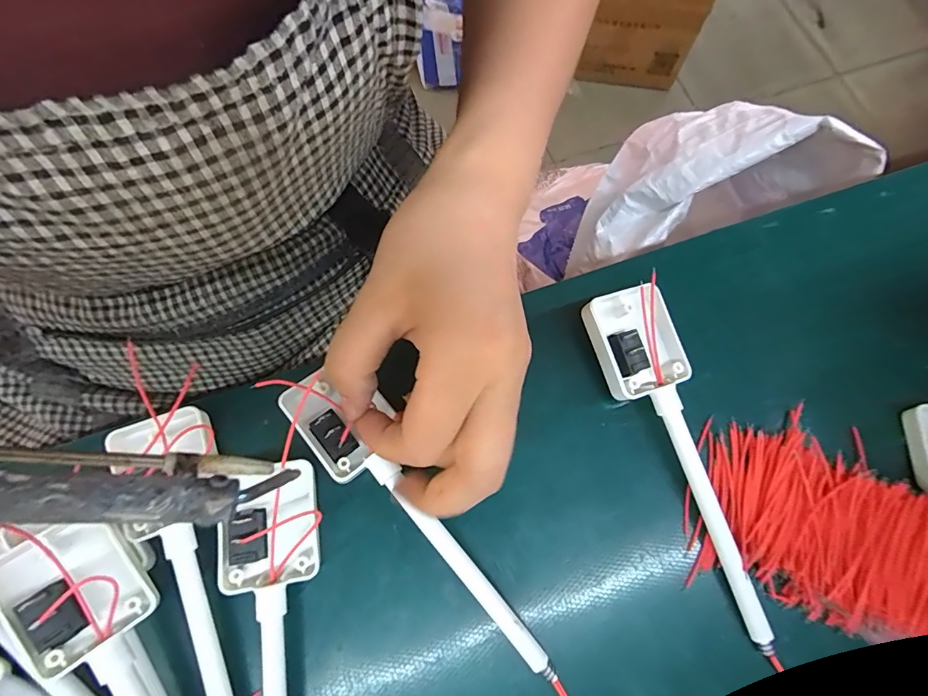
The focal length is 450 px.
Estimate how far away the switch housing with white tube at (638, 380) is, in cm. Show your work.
Edge pixels: (625, 288), (765, 651)
Physical span: about 16.7 cm
Span in pixels = sqrt((765 - 625)^2 + (651 - 288)^2) = 389 px
Distance = focal length * physical span / span in pixels = 450 * 16.7 / 389 = 19.3 cm
